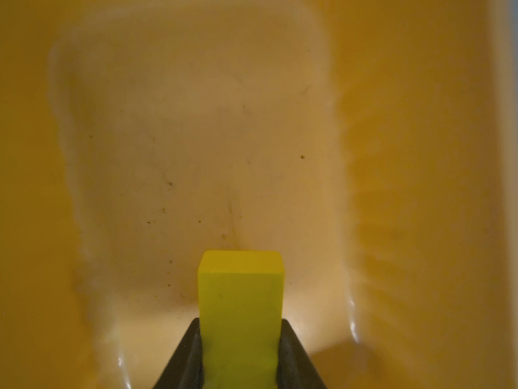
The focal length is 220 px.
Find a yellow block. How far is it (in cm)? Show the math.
Location: (239, 277)
Endpoints: (200, 319), (280, 319)
Size in pixels = 280 − 200 = 80 px
Actual size ≈ 2.8 cm
Depth = focal length × actual size / size in pixels = 220 × 2.8 / 80 = 7.7 cm
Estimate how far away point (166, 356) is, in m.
0.110
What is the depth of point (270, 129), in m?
0.103
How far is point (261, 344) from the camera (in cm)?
7.7
